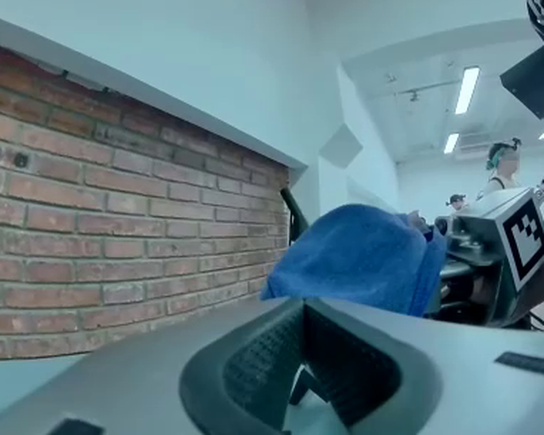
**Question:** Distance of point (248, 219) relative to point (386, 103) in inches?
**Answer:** Roughly 146.7 inches

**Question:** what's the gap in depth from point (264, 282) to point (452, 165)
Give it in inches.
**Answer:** Roughly 128.5 inches

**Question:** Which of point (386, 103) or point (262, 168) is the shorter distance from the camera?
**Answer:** Point (262, 168)

